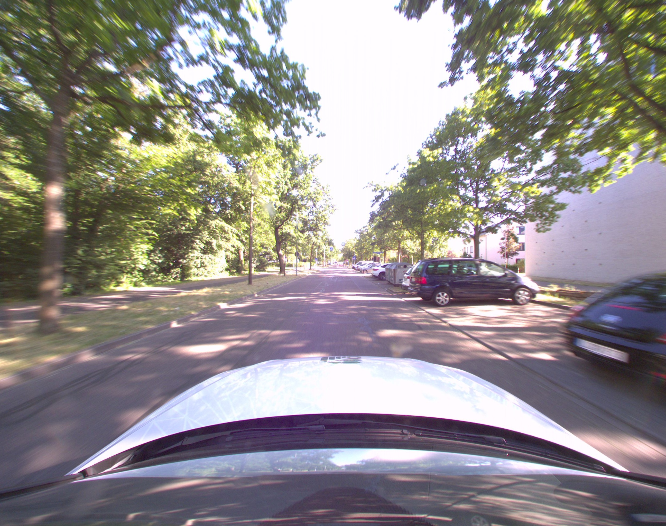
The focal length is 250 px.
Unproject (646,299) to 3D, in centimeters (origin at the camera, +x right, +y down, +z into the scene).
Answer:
(364, 45, 294)

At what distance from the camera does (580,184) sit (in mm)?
13447

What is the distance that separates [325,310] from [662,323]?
6.78 metres

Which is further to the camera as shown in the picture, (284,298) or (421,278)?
(284,298)

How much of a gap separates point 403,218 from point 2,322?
1631 cm

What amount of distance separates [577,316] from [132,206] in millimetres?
14623

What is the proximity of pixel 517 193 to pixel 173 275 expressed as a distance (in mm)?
30416

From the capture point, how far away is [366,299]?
35.2 feet

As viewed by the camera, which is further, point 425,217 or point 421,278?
point 425,217

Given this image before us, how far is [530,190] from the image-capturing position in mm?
12846

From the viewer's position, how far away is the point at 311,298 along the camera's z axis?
1106cm

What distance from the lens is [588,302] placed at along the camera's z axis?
11.3ft

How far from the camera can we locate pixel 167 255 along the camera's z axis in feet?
74.3

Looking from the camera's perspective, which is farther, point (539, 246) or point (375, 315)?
point (539, 246)

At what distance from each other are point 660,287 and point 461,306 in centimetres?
595

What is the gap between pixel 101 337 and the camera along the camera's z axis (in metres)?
5.29

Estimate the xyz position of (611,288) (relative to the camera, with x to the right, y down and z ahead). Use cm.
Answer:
(383, 38, 348)

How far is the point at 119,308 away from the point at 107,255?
6678 mm

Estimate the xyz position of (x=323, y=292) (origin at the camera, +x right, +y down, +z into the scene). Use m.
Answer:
(-0.76, 1.62, 13.15)

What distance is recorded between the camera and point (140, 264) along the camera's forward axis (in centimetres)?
1915

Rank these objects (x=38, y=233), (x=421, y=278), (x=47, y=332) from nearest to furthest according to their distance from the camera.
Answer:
(x=47, y=332), (x=421, y=278), (x=38, y=233)

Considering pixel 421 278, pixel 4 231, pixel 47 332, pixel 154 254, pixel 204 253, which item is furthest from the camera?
pixel 204 253

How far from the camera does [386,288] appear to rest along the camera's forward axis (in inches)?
612
